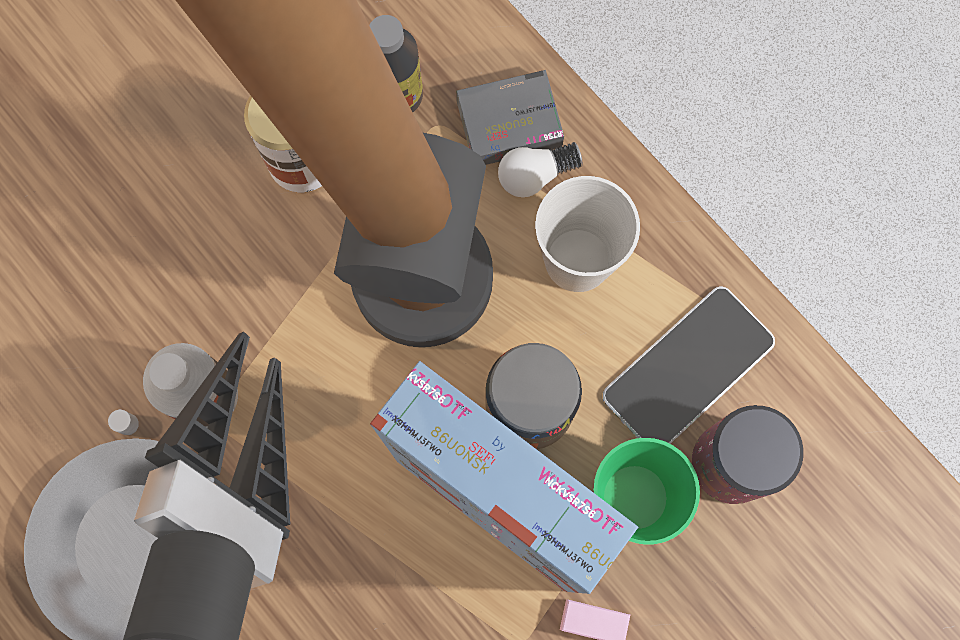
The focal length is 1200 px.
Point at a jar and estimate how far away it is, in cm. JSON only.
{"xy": [534, 393], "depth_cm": 98.2}
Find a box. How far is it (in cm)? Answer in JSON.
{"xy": [510, 116], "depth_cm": 112.2}
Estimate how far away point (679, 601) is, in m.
1.055
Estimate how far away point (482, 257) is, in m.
1.086
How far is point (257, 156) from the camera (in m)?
1.146
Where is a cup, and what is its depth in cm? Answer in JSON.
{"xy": [586, 231], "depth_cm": 112.3}
